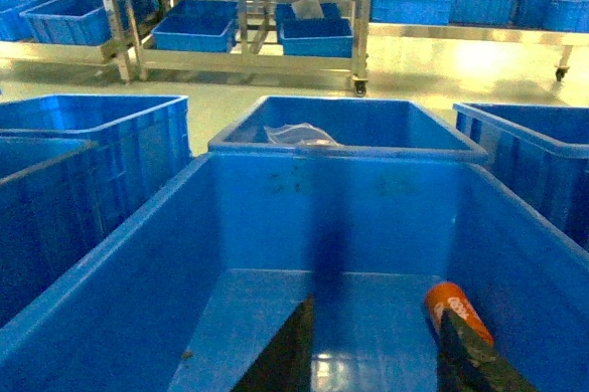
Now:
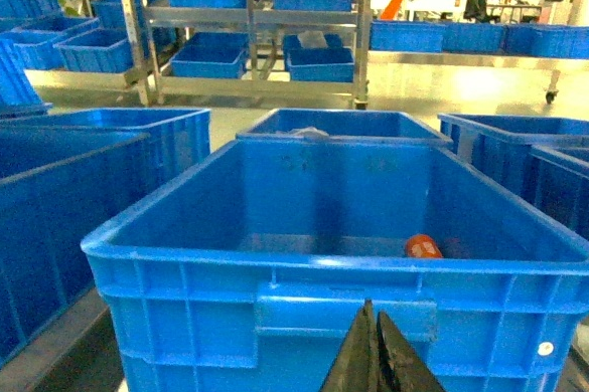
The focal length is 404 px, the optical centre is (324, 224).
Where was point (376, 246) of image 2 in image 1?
[387, 287]
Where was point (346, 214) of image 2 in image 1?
[351, 246]
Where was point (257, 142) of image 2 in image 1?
[235, 156]
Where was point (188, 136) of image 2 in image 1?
[159, 132]
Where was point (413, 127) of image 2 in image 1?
[428, 123]
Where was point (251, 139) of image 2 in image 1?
[227, 151]
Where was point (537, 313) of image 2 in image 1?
out of view
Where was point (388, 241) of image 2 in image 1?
[402, 279]
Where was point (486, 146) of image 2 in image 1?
[522, 153]
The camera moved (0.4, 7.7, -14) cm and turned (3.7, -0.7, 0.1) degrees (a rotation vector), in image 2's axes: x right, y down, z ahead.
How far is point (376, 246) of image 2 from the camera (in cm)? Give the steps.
Match in image 1: (387, 287)
Lens distortion: small
Corrected for the turn = (387, 287) rotated by (-3.7, 0.7, -0.1) degrees = (393, 314)
Parallax in y = 314 − 246 = 68 px
Pixels from centre = 314 − 224 = 90 px
Depth = (focal length × move down − pixels from centre × move ahead) / parallax = (404 × 7.7 − 90 × (-14)) / 68 = (3110.8 − (-1260)) / 68 = 4370.8 / 68 = 64.3 cm
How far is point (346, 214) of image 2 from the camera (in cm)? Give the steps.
Match in image 1: (351, 246)
Lens distortion: small
Corrected for the turn = (351, 246) rotated by (-3.7, 0.7, -0.1) degrees = (356, 272)
Parallax in y = 272 − 214 = 58 px
Pixels from centre = 272 − 224 = 48 px
Depth = (focal length × move down − pixels from centre × move ahead) / parallax = (404 × 7.7 − 48 × (-14)) / 58 = (3110.8 − (-672)) / 58 = 3782.8 / 58 = 65.2 cm
